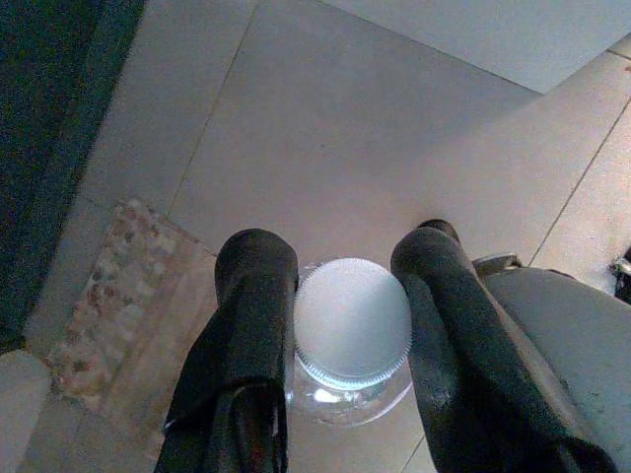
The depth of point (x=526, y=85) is 564 mm.
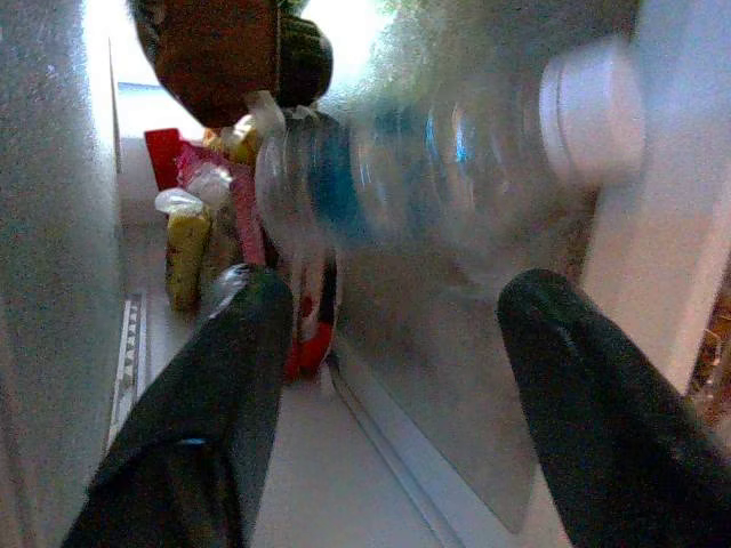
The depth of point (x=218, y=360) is 66 mm.
